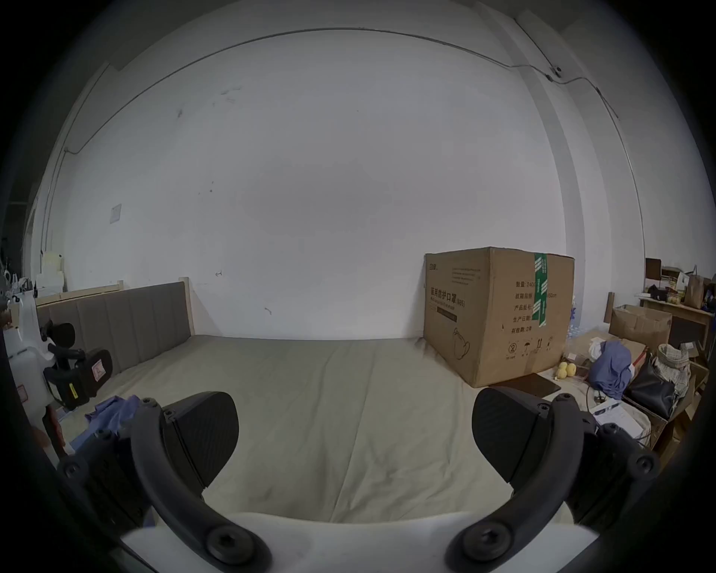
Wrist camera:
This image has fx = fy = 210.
Checking: how far is the cardboard box at (x=499, y=313) from my camera right now, in cm? No need to be exact. Answer: I'd estimate 61 cm.
the camera and point (x=177, y=279) more than 70 cm apart? Answer: Yes
What's the distance from my viewpoint to point (x=354, y=125), in cm? No need to be exact. Answer: 108 cm or so.
